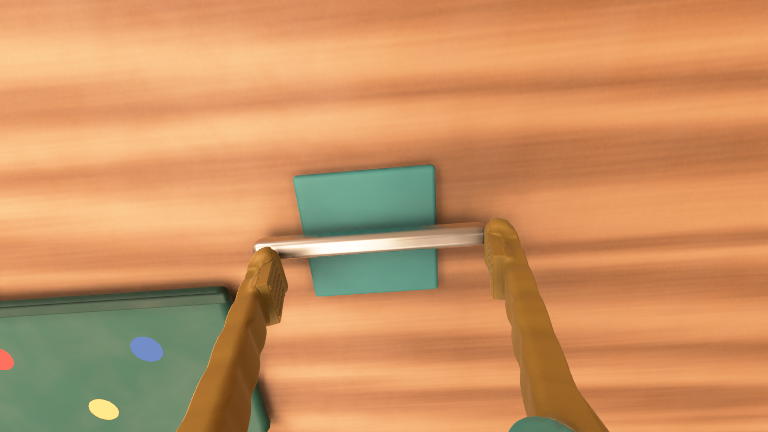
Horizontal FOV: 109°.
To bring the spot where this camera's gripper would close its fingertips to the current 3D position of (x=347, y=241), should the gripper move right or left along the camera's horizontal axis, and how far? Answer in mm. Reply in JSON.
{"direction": "left", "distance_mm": 22}

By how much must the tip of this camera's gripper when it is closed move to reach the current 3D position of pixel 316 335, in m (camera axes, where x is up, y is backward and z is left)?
(-0.070, -0.045, 0.053)

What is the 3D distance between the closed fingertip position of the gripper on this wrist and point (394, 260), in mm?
19

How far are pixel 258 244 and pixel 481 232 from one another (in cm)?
13.9

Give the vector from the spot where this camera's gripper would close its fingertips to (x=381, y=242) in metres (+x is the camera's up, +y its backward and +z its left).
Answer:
(0.008, 0.004, 0.000)

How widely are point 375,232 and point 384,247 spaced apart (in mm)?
11

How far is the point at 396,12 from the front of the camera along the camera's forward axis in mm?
148

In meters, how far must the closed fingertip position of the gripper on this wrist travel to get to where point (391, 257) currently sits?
0.017

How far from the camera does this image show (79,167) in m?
0.177

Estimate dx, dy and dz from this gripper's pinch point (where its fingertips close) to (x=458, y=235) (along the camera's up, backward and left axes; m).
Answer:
(0.013, 0.006, -0.047)

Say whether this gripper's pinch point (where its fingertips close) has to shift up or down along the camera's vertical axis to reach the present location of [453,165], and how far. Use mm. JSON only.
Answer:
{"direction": "up", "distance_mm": 57}

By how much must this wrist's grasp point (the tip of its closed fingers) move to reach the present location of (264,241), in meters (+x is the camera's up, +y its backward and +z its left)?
(0.008, -0.001, 0.075)

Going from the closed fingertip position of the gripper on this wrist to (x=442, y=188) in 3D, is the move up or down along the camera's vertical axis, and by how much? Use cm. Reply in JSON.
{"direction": "up", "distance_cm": 4.3}

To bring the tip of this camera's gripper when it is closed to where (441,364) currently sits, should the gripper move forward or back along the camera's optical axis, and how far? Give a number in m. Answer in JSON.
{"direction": "forward", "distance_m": 0.053}

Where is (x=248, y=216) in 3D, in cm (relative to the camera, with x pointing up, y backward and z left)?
(0.0, -18.7, 9.2)

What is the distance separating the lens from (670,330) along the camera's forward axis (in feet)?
0.703

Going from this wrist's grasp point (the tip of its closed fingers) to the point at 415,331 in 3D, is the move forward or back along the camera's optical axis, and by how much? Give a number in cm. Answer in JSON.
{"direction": "forward", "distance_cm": 4.2}

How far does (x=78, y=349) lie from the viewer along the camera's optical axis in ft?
0.687

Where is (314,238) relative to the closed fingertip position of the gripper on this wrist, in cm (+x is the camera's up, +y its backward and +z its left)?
(1.1, 0.1, 4.3)
